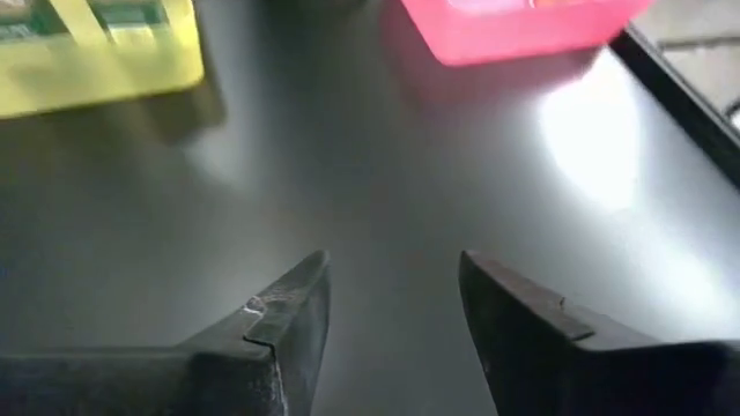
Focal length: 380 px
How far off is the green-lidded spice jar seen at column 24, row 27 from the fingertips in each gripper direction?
It's 25.1 cm to the left, 8.1 cm up and 19.3 cm forward.

